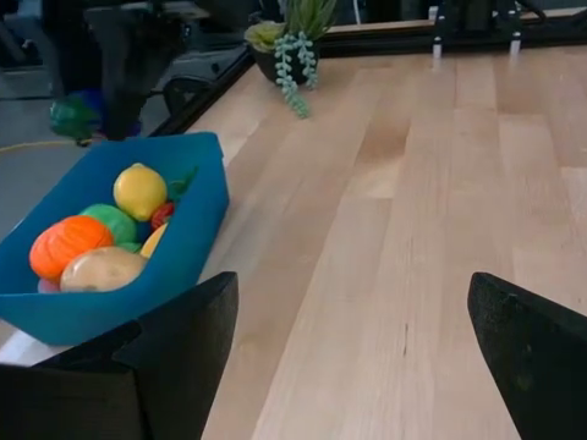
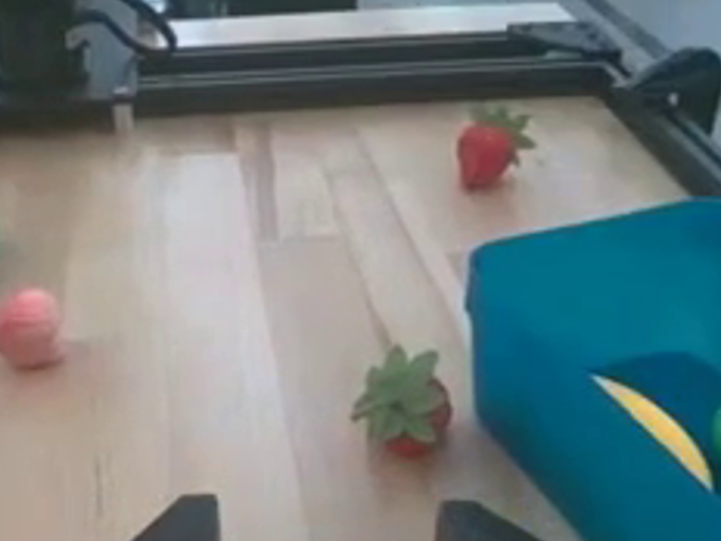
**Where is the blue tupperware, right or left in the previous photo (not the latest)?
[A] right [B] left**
B

